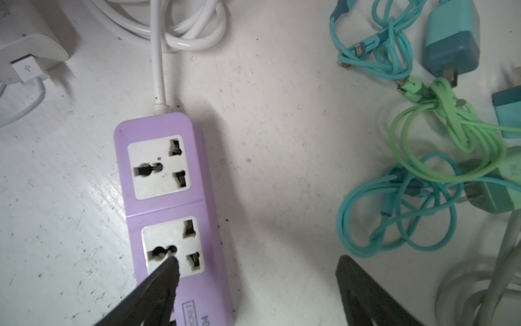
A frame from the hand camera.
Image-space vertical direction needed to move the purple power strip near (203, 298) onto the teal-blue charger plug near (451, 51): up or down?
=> Up
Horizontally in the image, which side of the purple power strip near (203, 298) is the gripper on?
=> Right
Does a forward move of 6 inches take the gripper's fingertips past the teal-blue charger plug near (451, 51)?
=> Yep
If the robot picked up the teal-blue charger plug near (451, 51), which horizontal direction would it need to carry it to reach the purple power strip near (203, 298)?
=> Left
